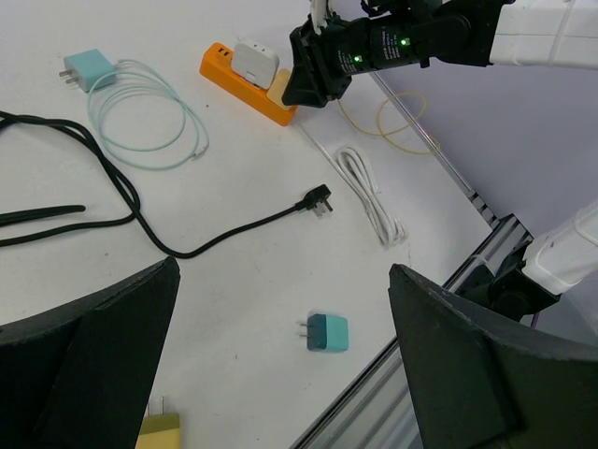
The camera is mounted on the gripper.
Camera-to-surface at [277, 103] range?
0.554 meters.
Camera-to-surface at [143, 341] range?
0.116 meters.
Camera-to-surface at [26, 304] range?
0.342 meters.
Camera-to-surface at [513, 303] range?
0.465 meters.
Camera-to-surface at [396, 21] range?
0.386 meters.
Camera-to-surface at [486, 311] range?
0.096 meters.
